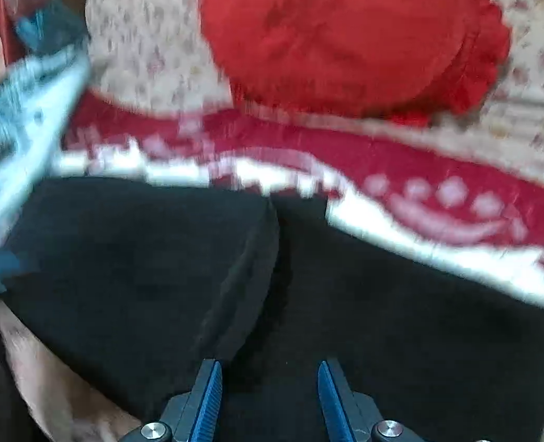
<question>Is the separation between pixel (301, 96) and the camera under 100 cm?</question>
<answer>Yes.</answer>
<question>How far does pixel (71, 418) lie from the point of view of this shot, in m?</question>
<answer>Approx. 0.15 m.</answer>
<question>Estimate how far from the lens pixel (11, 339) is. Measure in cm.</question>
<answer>Approx. 20 cm.</answer>
